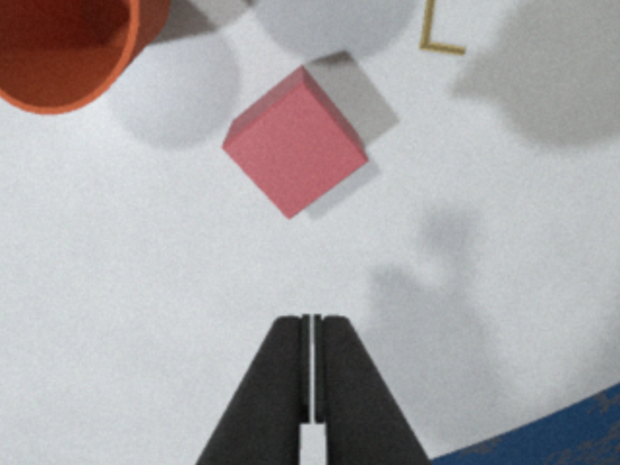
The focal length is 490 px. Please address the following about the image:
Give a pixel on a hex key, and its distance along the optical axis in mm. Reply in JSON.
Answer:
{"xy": [431, 2], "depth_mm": 233}

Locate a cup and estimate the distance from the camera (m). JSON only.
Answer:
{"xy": [61, 14], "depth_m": 0.209}

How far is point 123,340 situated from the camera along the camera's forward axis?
1.111 ft

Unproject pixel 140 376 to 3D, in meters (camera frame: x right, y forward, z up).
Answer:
(-0.131, 0.357, -0.113)

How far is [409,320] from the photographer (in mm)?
337

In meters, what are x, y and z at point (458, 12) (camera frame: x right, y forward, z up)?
(0.080, 0.240, 0.119)

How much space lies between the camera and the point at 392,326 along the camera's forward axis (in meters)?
0.34

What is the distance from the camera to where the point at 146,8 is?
6.52 inches

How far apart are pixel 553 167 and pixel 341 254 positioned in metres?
0.15

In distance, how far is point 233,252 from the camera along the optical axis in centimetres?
30.6

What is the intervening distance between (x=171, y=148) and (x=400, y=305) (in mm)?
181

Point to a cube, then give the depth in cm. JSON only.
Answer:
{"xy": [295, 144], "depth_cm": 22.3}

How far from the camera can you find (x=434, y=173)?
0.28m

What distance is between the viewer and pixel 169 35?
0.24 m

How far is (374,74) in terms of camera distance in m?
0.26

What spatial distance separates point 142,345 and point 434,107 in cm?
25.8
